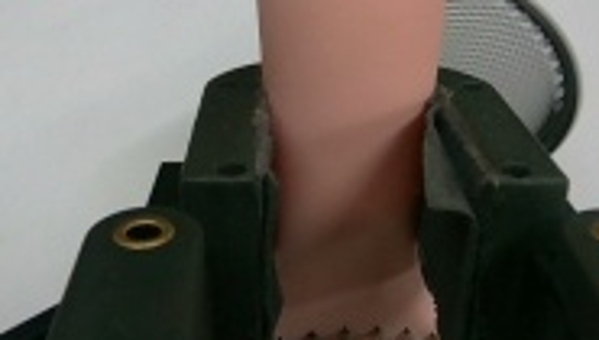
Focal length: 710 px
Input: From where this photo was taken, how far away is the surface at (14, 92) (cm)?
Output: ~31cm
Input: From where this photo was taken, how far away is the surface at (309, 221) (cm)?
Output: ~10cm
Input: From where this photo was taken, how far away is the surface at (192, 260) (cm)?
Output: ~7cm
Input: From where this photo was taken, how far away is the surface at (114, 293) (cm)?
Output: ~7cm
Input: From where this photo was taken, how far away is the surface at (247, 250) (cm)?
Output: ~8cm
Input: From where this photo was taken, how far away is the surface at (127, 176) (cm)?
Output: ~30cm
